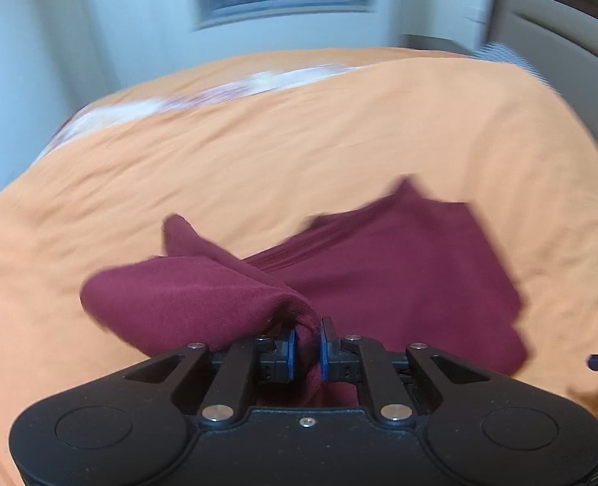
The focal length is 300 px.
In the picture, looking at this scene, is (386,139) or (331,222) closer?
(331,222)

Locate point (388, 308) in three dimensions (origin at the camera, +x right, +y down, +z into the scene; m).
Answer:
(0.089, 0.065, 0.291)

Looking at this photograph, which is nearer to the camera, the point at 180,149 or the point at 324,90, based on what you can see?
the point at 180,149

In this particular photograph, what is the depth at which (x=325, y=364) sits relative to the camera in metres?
0.102

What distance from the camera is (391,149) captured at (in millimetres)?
455

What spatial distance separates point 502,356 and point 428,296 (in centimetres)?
10.3

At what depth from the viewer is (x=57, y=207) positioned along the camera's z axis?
0.443 meters

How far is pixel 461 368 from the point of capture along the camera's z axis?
7.7 centimetres

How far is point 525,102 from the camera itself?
436 mm

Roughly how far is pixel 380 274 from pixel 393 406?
264mm

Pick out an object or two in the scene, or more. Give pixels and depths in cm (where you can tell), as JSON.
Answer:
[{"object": "orange sheet", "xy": [263, 154], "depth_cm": 48.3}, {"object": "headboard", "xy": [568, 32]}, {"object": "patterned white cover", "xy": [174, 106], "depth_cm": 61.5}, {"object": "maroon garment", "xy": [406, 280], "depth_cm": 30.7}]

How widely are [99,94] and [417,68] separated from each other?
8.678ft

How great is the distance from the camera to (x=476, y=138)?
1.343 ft

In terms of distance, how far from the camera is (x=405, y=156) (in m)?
0.439

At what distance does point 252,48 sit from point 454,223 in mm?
2432

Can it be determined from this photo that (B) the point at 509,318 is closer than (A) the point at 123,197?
Yes

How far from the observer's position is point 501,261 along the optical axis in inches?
11.32

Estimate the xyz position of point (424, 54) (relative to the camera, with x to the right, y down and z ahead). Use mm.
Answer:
(554, -850, 1094)
